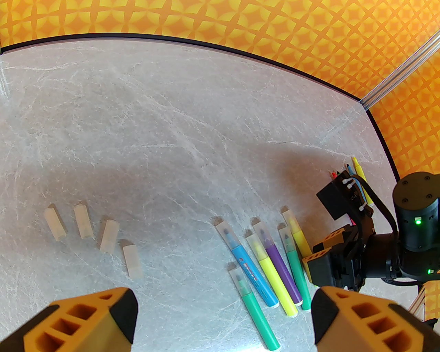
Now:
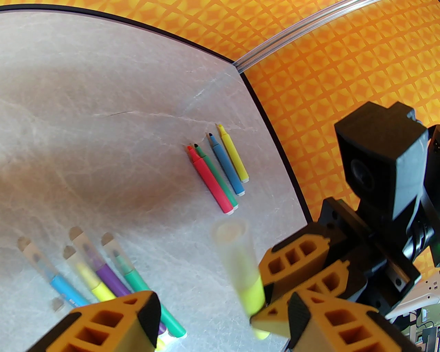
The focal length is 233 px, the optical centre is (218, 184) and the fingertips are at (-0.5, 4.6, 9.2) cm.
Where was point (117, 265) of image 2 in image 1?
[284, 244]
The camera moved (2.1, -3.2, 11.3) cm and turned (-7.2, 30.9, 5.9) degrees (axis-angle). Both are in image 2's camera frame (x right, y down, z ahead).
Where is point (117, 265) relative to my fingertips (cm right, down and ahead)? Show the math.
Same point in image 1: (284, 244)
Lens distortion: too large to triangulate
Depth ≈ 20.4 cm
Right of the camera ≈ -10.1 cm
Down from the camera ≈ 8.0 cm
Offset = (right, down, depth) − fingertips = (-10.1, 8.0, 20.4) − (-0.5, 4.6, 9.2) = (-9.6, 3.4, 11.2) cm
Is that point where the fingertips would close? no
